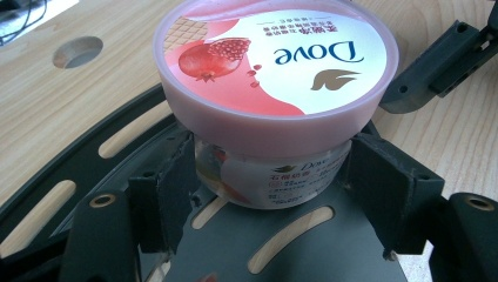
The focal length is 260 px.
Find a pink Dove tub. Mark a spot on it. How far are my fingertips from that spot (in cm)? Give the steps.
Where the fingertips would meet: at (270, 158), depth ≈ 11.4 cm
Pink Dove tub: at (277, 67), depth ≈ 7.9 cm
Forward = object depth - fingertip depth = 7.9 - 11.4 = -3.5 cm
Right of the fingertips ≈ -0.1 cm
Down from the fingertips ≈ -3.0 cm
Total distance = √(forward² + right² + down²) = √((-3.5)² + (-0.1)² + (-3.0)²) = 4.6 cm
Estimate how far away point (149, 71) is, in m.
0.228
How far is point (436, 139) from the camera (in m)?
0.167
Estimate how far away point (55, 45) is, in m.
0.263
